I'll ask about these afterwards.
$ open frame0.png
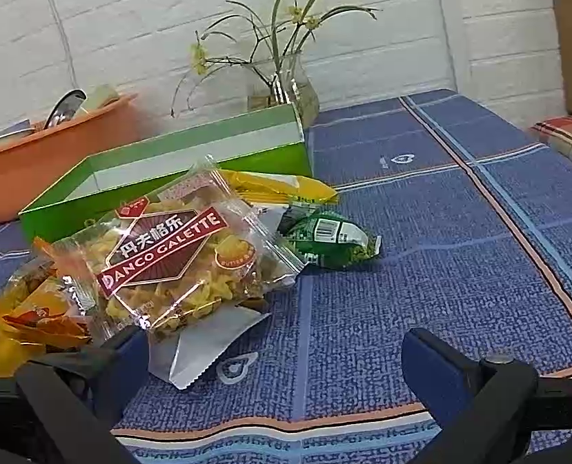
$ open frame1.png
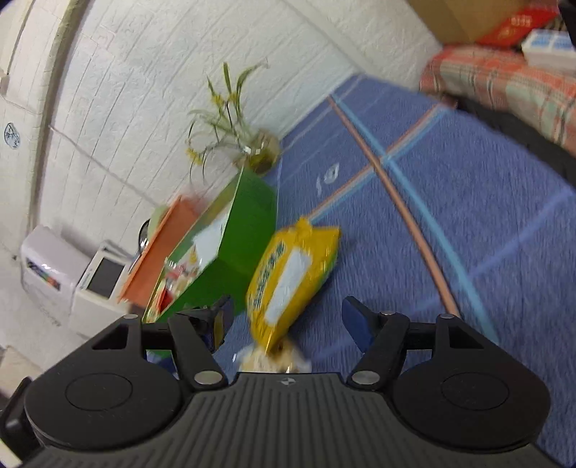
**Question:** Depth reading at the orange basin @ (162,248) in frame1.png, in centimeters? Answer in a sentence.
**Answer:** The picture puts the orange basin @ (162,248) in frame1.png at a depth of 52.9 cm.

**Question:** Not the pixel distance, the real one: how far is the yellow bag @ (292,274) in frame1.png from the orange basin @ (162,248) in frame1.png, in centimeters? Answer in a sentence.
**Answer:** Measured point to point, the yellow bag @ (292,274) in frame1.png and the orange basin @ (162,248) in frame1.png are 43.6 cm apart.

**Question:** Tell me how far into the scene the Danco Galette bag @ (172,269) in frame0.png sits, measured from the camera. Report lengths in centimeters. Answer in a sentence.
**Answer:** By my estimate, the Danco Galette bag @ (172,269) in frame0.png is 26.8 cm from the camera.

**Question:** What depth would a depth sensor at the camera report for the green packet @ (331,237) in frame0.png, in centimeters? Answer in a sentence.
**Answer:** The camera is separated from the green packet @ (331,237) in frame0.png by 33.5 cm.

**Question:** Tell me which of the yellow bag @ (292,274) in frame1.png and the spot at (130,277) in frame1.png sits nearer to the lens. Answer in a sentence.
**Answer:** Measured from the camera, the closer of the yellow bag @ (292,274) in frame1.png and the spot at (130,277) in frame1.png is the yellow bag @ (292,274) in frame1.png.

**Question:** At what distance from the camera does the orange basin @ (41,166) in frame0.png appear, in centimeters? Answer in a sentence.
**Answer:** By my estimate, the orange basin @ (41,166) in frame0.png is 62.7 cm from the camera.

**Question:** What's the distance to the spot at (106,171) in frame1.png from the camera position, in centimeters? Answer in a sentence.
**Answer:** Along the camera's viewing axis, the spot at (106,171) in frame1.png is 64.5 cm out.

